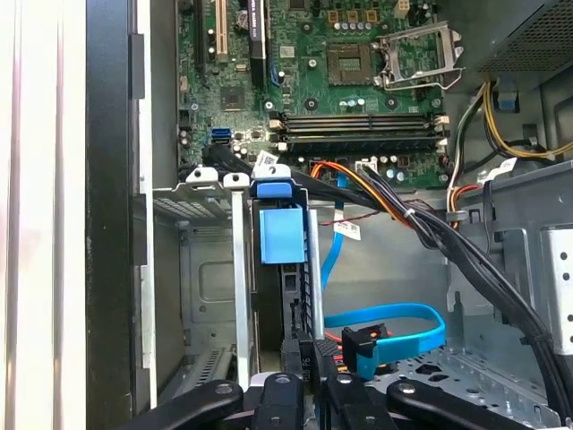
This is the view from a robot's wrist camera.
> Not the length, the width: how wide is the small square chip at pixel <231, 94>?
Approx. 2.1 cm.
> Where along the depth axis is the motherboard, counting from the camera?
Approx. 32.5 cm.
> How far off is the small square chip at pixel <231, 94> from whoever took this picture?
Approx. 32.0 cm.
